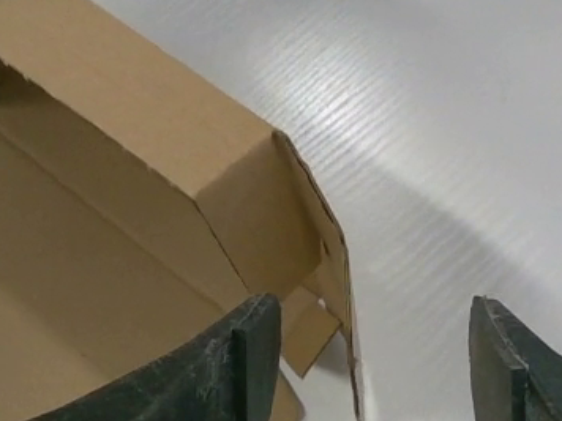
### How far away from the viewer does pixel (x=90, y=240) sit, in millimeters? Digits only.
323

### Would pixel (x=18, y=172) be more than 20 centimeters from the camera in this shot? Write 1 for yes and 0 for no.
1

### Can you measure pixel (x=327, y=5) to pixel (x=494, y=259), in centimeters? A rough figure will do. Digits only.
16

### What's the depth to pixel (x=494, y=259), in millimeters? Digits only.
289

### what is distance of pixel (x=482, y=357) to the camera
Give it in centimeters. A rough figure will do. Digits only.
12

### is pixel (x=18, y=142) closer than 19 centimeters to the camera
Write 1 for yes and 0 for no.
0

